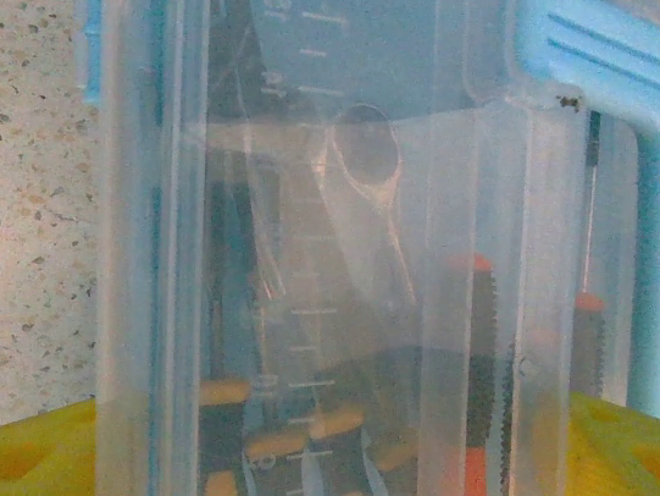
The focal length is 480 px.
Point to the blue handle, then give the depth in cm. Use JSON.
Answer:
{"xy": [659, 197], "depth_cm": 8.9}

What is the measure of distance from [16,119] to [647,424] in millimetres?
188

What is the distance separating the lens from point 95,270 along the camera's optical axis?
166 mm

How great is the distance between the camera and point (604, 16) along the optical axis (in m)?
0.079

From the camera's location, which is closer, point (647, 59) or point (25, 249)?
point (647, 59)

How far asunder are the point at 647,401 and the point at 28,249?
17.9 centimetres

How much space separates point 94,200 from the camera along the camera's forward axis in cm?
16.5

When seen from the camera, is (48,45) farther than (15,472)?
Yes

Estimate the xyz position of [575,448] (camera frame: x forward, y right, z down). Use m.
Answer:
(0.075, 0.039, 0.032)

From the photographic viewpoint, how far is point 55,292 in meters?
0.162

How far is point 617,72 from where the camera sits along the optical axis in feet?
0.272

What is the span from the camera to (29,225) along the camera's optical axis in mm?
159

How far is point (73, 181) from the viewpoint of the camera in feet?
0.532

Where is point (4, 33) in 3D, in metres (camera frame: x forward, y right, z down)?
(0.153, -0.107, -0.070)

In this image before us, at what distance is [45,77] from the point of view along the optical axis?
15.8 cm

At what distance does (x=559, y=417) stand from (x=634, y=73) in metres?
0.062

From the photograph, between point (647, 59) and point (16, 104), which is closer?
point (647, 59)

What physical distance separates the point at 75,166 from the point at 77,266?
0.035m
